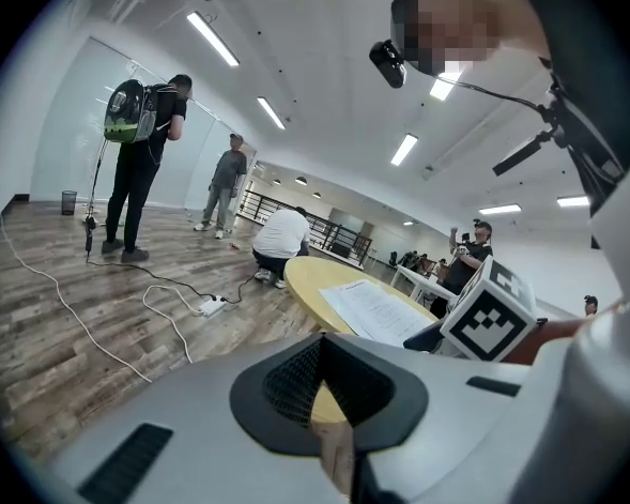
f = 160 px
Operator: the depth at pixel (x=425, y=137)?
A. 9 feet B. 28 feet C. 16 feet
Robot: A.
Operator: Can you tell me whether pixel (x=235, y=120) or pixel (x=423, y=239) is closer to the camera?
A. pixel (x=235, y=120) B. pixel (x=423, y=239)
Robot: A.
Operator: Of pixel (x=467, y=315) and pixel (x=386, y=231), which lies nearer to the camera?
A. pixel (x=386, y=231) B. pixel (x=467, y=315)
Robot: B.
